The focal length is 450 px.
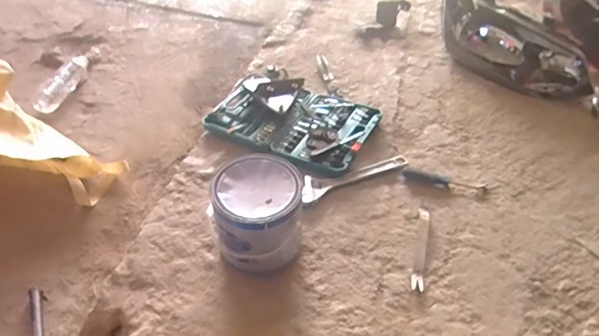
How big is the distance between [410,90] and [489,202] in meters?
0.45

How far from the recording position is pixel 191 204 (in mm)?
939

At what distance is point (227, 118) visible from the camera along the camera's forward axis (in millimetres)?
1146

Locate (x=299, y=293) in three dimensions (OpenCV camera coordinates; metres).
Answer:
(-0.001, 0.218, 0.776)

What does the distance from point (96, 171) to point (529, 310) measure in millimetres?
937

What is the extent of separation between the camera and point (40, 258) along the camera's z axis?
847mm

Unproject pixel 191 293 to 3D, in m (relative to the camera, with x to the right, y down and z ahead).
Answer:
(-0.189, 0.219, 0.782)

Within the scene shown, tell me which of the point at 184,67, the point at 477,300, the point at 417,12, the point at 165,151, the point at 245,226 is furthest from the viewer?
the point at 417,12

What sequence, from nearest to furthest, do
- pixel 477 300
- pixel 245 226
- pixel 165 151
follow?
pixel 245 226 → pixel 477 300 → pixel 165 151

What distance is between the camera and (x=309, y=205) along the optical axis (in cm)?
92.8

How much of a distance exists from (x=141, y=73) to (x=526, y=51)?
3.870ft

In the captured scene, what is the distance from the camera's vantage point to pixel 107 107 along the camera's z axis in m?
1.24

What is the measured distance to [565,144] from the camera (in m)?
1.12

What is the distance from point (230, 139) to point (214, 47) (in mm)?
620

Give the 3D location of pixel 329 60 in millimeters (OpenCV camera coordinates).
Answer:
(93, -338, 1406)

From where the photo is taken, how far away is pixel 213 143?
109.0 cm

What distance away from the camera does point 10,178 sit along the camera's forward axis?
926mm

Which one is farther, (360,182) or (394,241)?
(360,182)

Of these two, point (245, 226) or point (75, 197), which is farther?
point (75, 197)

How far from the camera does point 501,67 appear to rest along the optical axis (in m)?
1.48

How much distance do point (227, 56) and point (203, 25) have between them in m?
0.30

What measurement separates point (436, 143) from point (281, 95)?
0.41 meters

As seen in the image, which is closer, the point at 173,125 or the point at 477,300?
the point at 477,300
